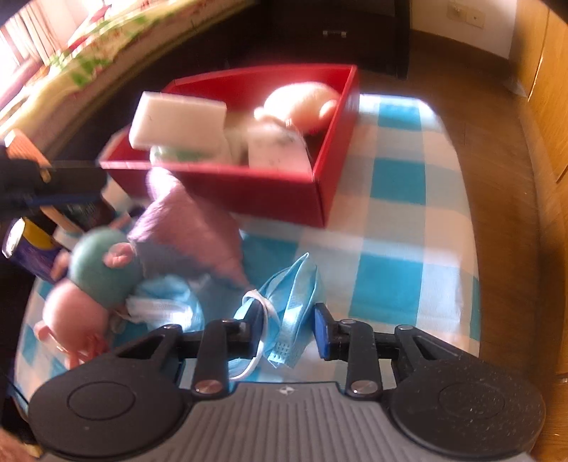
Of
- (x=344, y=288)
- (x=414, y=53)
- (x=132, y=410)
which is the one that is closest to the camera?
(x=132, y=410)

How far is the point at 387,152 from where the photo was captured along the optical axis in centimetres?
26.1

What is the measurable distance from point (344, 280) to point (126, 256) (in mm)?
186

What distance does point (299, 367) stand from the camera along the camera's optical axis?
0.614 feet

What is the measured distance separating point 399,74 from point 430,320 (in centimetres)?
93.9

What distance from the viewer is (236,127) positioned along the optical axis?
1.106 feet

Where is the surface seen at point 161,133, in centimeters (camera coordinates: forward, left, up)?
(23.6, 12.9, 11.8)

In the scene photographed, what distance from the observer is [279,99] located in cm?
23.7

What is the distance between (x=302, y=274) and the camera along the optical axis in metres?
0.135

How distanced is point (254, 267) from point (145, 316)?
0.108m

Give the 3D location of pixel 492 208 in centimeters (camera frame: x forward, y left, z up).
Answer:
(47.6, -48.4, 9.0)

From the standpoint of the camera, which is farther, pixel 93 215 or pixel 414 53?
pixel 414 53

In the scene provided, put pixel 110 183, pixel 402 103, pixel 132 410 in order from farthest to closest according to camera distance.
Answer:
1. pixel 110 183
2. pixel 402 103
3. pixel 132 410

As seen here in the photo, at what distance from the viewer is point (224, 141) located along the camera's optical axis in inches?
10.80

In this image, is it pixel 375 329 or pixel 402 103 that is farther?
pixel 402 103

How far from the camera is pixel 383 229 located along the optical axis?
223 millimetres

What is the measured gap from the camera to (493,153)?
0.543 m

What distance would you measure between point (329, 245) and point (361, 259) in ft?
0.100

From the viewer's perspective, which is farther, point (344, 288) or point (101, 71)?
point (101, 71)

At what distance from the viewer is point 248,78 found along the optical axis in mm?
301

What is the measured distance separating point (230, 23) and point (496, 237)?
997 millimetres

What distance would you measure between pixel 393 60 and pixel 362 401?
102.7 centimetres

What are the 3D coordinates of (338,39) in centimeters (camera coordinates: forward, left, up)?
(73.3, -19.3, 75.5)
